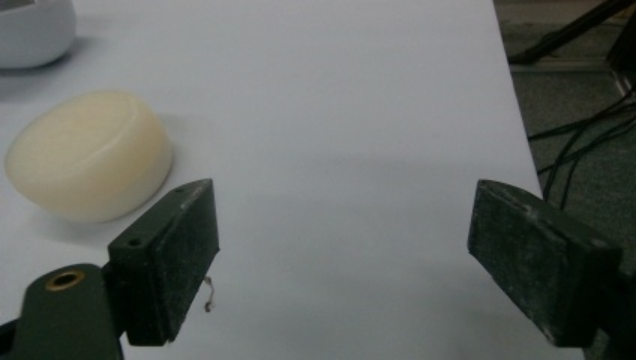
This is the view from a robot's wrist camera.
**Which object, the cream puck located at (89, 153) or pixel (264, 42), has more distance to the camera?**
pixel (264, 42)

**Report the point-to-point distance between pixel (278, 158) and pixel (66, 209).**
approx. 0.094 metres

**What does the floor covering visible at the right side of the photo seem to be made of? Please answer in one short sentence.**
The floor covering seems to be made of dark carpet.

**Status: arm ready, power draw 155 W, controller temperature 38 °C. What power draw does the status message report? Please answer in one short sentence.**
The reported power draw is 155 W.

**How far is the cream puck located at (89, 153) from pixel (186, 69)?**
approx. 0.117 metres

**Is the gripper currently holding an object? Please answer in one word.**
No

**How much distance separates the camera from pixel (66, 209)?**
approx. 0.139 metres

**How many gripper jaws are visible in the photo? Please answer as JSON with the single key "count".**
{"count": 2}

